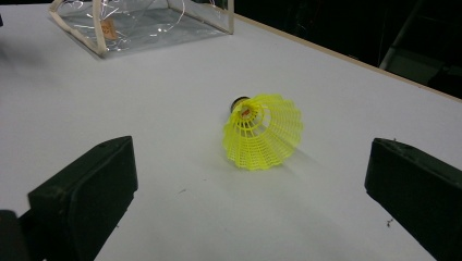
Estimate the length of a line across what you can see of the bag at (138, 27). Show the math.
True span ≈ 28.4 cm
Endpoints: (62, 27), (232, 27)
Apparent span = 232 - 62 = 170 px
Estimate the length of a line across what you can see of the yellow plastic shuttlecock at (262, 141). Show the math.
True span ≈ 6.1 cm
Endpoints: (262, 95), (262, 169)
Apparent span = 169 - 95 = 74 px
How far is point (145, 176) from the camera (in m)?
0.178
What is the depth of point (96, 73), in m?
0.289
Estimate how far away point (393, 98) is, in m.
0.322
